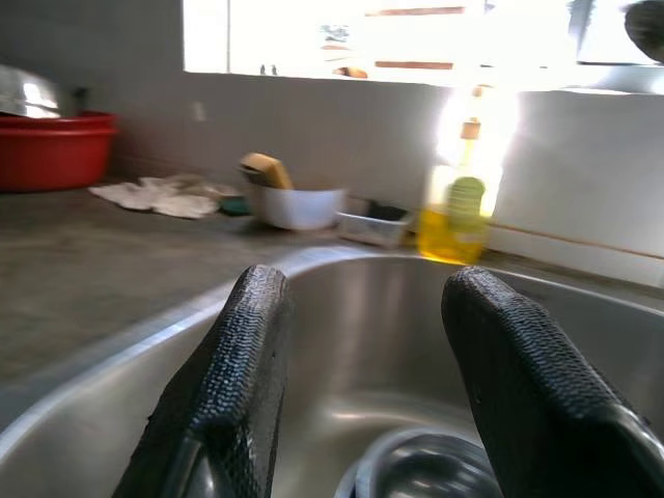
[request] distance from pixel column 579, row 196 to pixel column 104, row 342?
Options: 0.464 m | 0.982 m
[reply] 0.464 m
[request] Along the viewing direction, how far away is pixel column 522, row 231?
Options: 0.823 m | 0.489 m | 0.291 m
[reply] 0.489 m
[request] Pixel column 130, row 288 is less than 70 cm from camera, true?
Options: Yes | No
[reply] Yes
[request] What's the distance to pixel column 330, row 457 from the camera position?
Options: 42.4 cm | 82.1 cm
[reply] 42.4 cm
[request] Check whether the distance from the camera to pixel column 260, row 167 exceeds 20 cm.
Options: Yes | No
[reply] Yes
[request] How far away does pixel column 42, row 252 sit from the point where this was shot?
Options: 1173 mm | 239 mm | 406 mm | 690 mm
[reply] 406 mm
